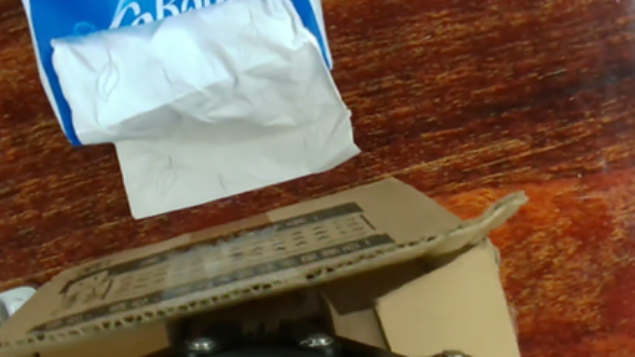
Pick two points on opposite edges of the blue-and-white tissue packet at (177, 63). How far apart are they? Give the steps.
Physical size ≈ 14.5 cm
Edges: (47, 94), (324, 29)
Size in pixels = sqrt((324 - 47)^2 + (94 - 29)^2) = 285 px
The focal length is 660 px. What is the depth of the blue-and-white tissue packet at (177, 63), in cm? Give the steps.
Distance = focal length * physical size / size in pixels = 660 * 14.5 / 285 = 33.6 cm
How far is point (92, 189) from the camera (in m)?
0.388
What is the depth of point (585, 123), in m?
0.402
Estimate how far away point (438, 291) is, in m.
0.244
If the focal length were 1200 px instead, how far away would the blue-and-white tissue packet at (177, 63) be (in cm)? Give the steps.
Distance = focal length * physical size / size in pixels = 1200 * 14.5 / 285 = 61.1 cm
